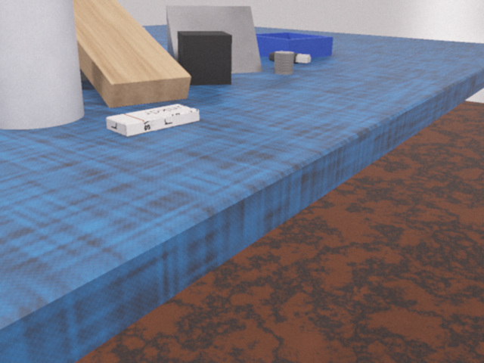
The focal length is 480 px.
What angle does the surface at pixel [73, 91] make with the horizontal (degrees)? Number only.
90

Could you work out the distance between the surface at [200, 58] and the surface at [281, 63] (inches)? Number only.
4.3

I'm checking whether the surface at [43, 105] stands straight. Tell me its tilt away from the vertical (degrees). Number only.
0

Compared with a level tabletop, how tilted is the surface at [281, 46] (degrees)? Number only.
90

